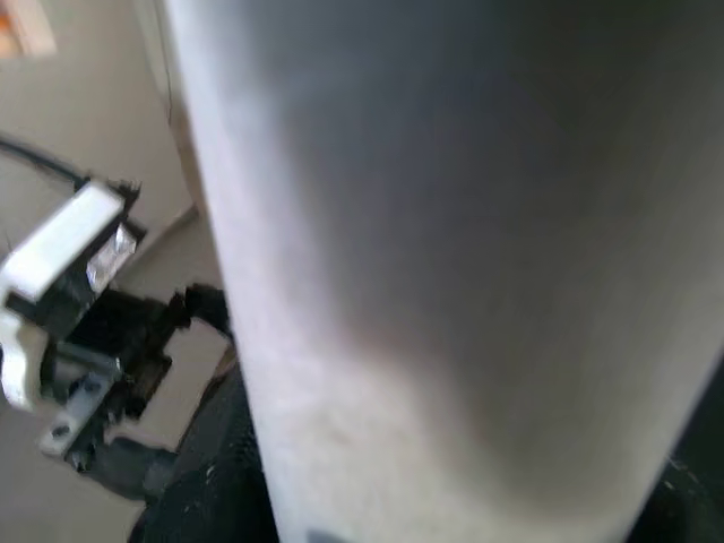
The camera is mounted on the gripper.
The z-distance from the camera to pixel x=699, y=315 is 5.1 cm.
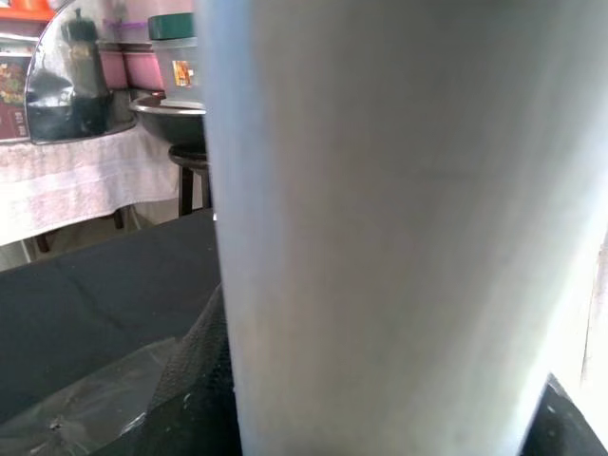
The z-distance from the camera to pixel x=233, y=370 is 6.3 cm.
